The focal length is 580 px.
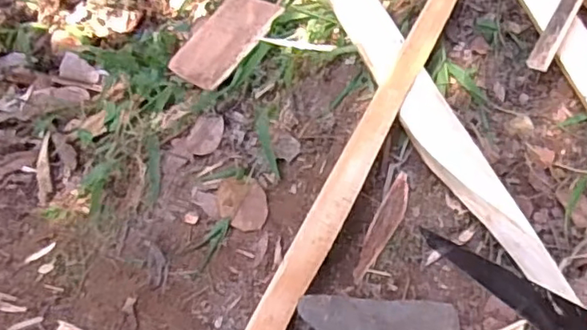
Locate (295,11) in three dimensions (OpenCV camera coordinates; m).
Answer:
(0.007, -0.247, 0.944)

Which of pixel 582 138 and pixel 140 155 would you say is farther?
pixel 140 155

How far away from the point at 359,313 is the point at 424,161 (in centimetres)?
22.3

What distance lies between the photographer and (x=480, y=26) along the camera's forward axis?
80.2 cm

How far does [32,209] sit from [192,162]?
250 mm

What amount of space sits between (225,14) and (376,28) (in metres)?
0.344

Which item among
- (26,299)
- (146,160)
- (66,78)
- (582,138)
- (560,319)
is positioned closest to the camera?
(560,319)

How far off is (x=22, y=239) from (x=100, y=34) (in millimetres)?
644

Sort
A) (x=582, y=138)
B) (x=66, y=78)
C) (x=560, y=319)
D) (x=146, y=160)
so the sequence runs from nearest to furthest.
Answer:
(x=560, y=319), (x=582, y=138), (x=146, y=160), (x=66, y=78)

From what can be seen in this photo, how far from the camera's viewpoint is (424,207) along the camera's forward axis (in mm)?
757

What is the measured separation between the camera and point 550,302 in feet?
1.628

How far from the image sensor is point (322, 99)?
2.865 feet

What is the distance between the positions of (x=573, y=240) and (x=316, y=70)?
17.57 inches

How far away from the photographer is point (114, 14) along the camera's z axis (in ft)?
4.755

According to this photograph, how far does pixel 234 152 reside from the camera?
0.879 meters

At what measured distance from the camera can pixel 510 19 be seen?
31.49 inches

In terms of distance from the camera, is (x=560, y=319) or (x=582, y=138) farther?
(x=582, y=138)

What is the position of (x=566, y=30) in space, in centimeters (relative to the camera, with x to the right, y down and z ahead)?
(36.5, -18.0, 72.2)

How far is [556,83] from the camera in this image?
759 mm

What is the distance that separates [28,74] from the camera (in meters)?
1.308

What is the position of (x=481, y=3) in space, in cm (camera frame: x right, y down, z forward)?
(27.6, -23.8, 81.4)

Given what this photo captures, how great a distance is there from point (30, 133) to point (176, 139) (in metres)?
0.374

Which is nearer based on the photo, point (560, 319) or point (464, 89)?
point (560, 319)
